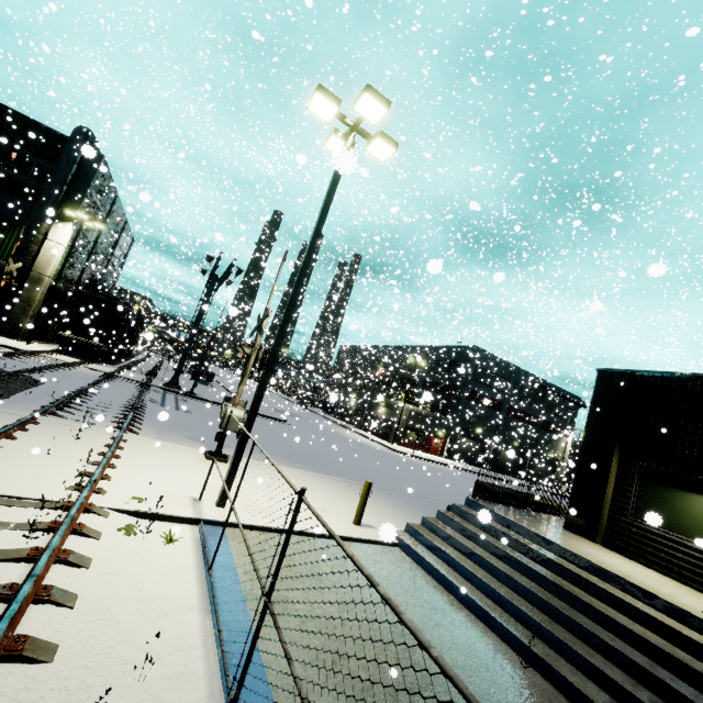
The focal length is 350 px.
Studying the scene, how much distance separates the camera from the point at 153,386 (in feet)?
79.6

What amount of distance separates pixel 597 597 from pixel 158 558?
809 centimetres

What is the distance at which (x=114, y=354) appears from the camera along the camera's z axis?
119 ft

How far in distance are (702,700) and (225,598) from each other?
684cm

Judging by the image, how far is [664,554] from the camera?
8633 mm

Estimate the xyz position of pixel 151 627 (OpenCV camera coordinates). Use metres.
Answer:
(-2.33, 3.21, 4.09)

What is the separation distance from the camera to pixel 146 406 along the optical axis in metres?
16.7

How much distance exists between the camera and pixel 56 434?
892cm

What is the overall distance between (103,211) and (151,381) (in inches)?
717

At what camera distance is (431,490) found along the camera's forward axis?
19.8 m

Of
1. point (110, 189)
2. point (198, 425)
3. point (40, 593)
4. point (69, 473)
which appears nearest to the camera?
point (40, 593)

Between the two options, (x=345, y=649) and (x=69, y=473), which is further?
(x=69, y=473)

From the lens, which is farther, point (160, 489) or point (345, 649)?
point (160, 489)

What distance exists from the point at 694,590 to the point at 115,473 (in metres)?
13.2

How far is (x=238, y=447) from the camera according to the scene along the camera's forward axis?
7820 millimetres

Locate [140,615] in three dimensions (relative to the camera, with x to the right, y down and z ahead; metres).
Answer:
(-2.53, 3.16, 4.21)

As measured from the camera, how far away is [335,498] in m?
11.2

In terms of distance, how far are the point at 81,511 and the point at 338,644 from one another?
4.53 m

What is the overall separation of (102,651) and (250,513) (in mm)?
4370

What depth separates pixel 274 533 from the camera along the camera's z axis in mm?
7551

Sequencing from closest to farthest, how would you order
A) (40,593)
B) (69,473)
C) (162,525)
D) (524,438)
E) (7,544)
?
(40,593)
(7,544)
(162,525)
(69,473)
(524,438)

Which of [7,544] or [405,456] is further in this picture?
[405,456]

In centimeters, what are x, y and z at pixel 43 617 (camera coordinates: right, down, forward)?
(-318, 275, 363)
